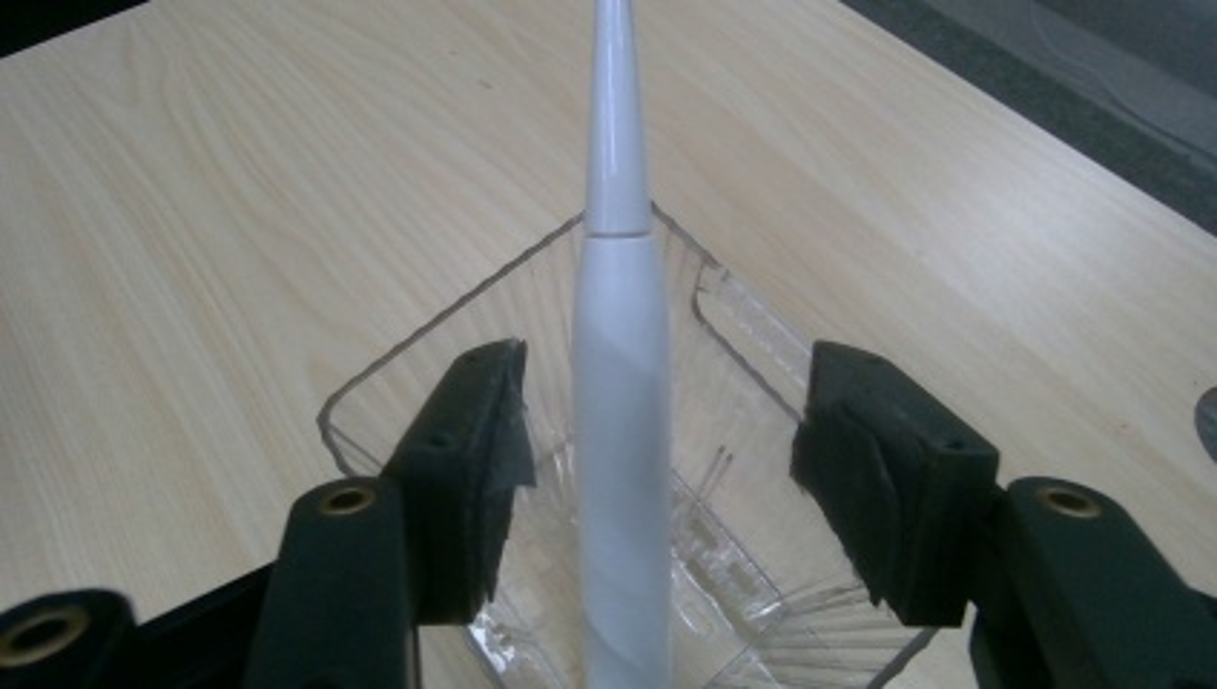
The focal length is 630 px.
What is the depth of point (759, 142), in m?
0.316
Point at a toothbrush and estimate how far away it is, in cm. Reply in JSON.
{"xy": [624, 366], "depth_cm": 13.7}
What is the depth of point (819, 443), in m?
0.096
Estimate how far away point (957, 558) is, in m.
0.073
